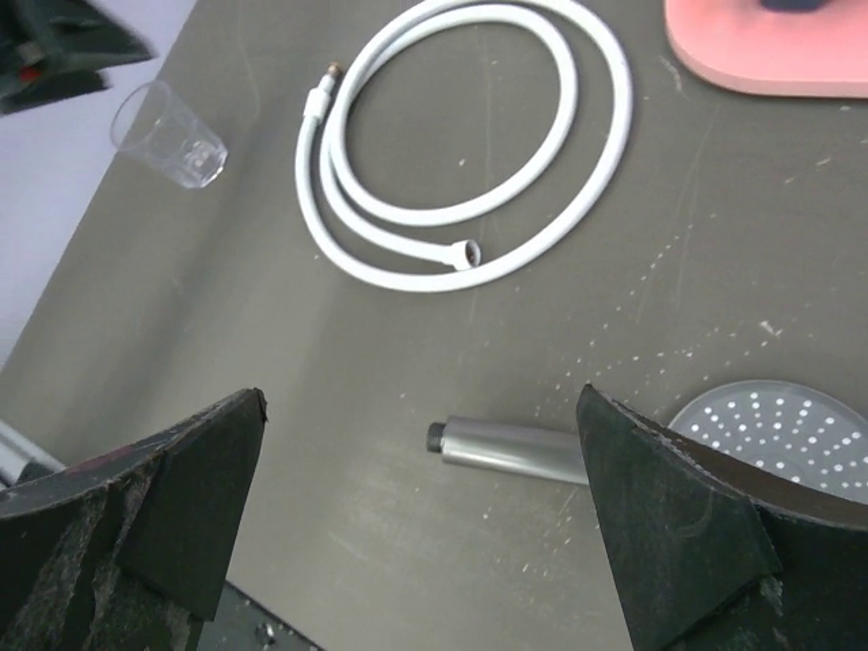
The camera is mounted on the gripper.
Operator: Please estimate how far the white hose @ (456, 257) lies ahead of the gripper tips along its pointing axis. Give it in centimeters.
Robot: 23.3
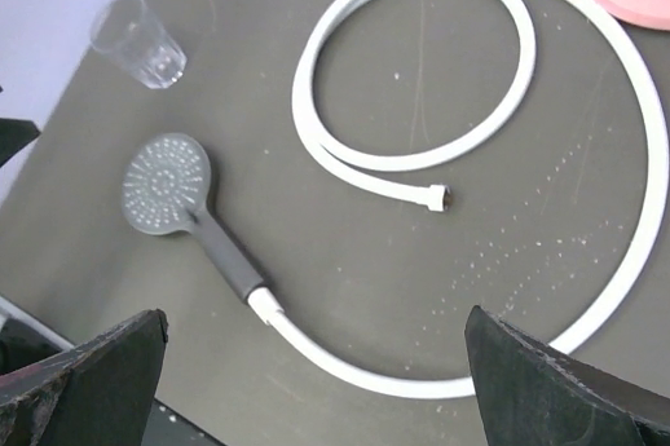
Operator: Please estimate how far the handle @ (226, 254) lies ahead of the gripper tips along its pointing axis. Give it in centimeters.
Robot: 25.2
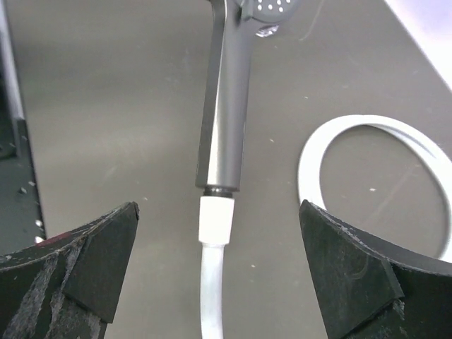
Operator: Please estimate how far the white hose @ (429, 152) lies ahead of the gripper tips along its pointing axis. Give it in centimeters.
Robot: 21.3
